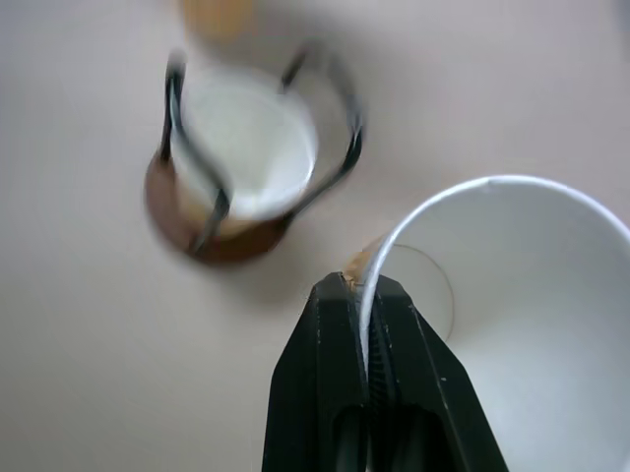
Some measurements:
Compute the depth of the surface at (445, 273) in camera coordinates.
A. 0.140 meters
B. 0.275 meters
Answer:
A. 0.140 meters
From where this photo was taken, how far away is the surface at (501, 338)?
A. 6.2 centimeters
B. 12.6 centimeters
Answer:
B. 12.6 centimeters
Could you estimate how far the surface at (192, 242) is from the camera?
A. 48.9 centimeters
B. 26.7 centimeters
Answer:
B. 26.7 centimeters
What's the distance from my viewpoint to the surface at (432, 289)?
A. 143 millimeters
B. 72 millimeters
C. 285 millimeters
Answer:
A. 143 millimeters
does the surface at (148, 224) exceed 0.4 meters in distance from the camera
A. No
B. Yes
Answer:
A. No
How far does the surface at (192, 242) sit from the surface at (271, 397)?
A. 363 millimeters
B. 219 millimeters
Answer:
B. 219 millimeters
